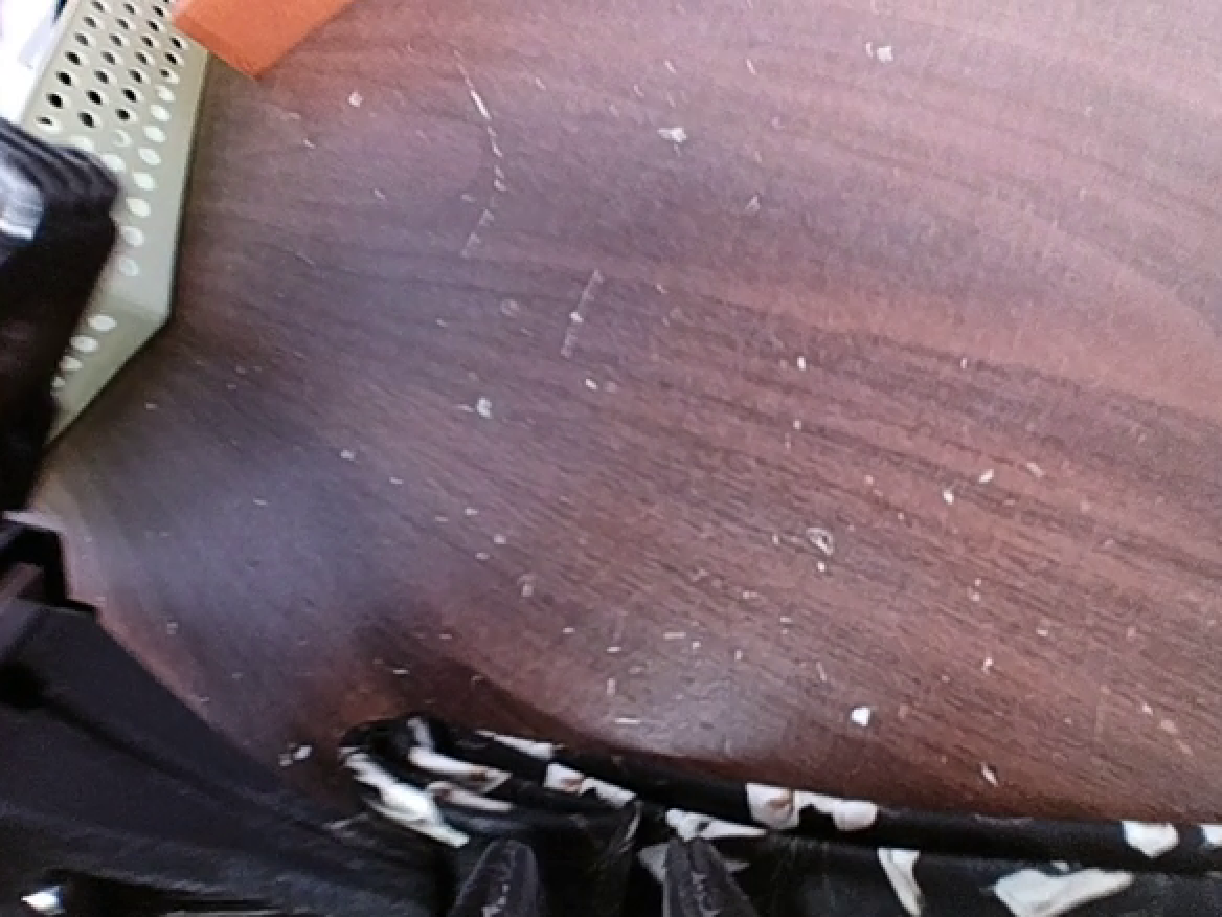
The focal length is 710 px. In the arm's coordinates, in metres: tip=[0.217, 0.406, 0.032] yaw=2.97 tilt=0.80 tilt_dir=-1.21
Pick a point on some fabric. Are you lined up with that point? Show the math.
Fabric: pixel (881, 901)
Spot straight below the gripper: (612, 865)
Error right in the picture ≈ 0.039 m
Error up in the picture ≈ -0.006 m
Picture right, in the arm's axes = (cos(yaw), sin(yaw)) = (cos(2.97), sin(2.97)) = (-0.985, 0.171)
Picture up, in the arm's axes = (-sin(yaw), cos(yaw)) = (-0.171, -0.985)
Move = error right * picture right + error up * picture up = 0.039 * (-0.985, 0.171) + (-0.006) * (-0.171, -0.985) = (-0.037, 0.013) m
Goal = tip + move = (0.217, 0.406) + (-0.037, 0.013) = (0.180, 0.419) m
Distance to move = sqrt((-0.037)^2 + 0.013^2) = 0.039 m
Lined up (within 0.02 m)? 0.039 >= 0.02, so no
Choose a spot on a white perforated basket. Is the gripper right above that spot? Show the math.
White perforated basket: pixel (114, 95)
Spot straight below the gripper: (612, 865)
Error right in the picture ≈ -0.190 m
Error up in the picture ≈ 0.238 m
Picture right, in the arm's axes = (cos(yaw), sin(yaw)) = (cos(2.97), sin(2.97)) = (-0.985, 0.171)
Picture up, in the arm's axes = (-sin(yaw), cos(yaw)) = (-0.171, -0.985)
Move = error right * picture right + error up * picture up = -0.190 * (-0.985, 0.171) + 0.238 * (-0.171, -0.985) = (0.146, -0.267) m
Goal = tip + move = (0.217, 0.406) + (0.146, -0.267) = (0.363, 0.139) m
Distance to move = sqrt(0.146^2 + (-0.267)^2) = 0.304 m
Lined up (within 0.02 m)? 0.304 >= 0.02, so no
